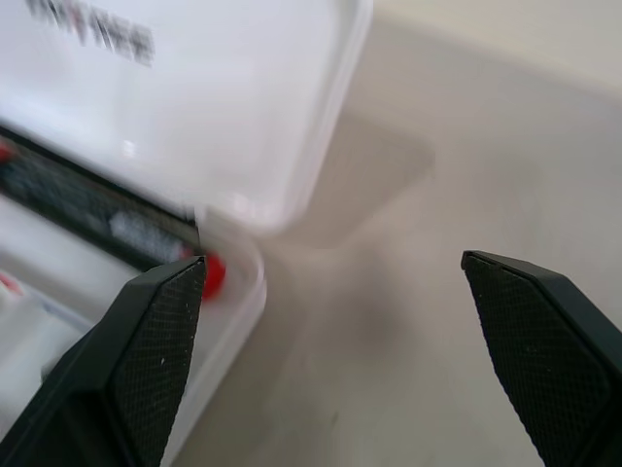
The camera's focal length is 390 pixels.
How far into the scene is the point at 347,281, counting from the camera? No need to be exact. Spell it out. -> fifteen centimetres
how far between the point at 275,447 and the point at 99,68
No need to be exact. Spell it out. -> fourteen centimetres
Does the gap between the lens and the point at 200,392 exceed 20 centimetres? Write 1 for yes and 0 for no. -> 0
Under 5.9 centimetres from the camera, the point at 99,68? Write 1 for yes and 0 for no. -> 0
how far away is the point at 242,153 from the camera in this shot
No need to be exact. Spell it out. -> thirteen centimetres
